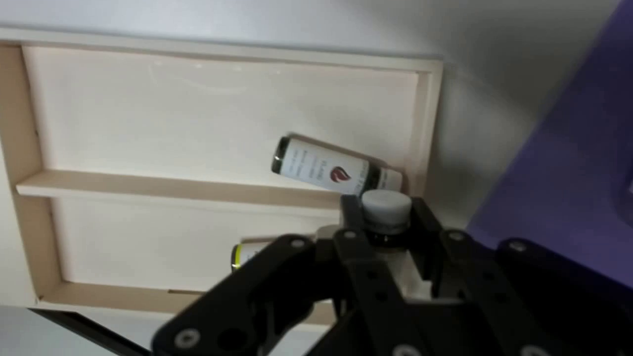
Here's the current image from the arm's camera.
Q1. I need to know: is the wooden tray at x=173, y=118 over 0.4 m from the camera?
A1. Nope

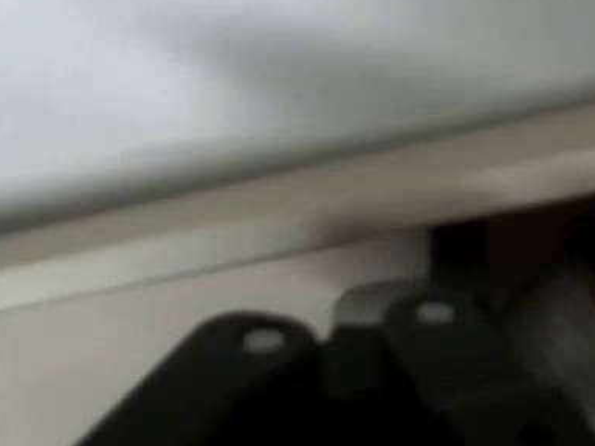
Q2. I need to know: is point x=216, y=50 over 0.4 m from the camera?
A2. Nope

